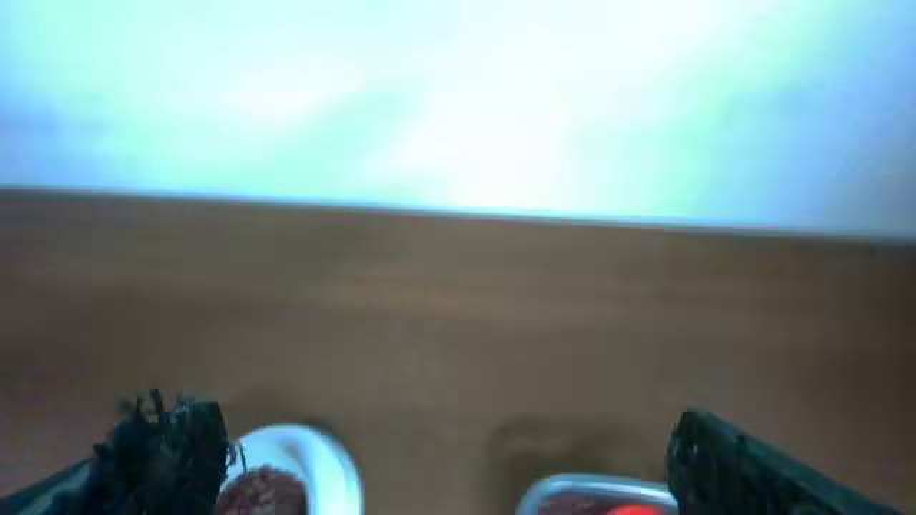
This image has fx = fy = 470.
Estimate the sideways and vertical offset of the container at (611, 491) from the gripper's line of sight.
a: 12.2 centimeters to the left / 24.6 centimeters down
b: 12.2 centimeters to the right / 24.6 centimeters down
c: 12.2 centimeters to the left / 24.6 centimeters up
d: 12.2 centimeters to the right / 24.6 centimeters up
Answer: b
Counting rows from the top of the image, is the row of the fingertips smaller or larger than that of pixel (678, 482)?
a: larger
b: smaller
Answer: b
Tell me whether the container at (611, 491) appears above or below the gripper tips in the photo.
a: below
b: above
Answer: a
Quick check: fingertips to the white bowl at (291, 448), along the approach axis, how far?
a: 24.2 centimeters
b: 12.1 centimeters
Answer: a
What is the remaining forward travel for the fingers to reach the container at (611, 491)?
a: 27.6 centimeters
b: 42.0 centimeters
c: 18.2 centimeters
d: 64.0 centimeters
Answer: c
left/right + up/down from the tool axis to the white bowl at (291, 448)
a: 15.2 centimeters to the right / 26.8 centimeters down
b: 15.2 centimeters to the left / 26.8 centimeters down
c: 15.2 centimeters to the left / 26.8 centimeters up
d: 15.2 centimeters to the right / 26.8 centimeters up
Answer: b
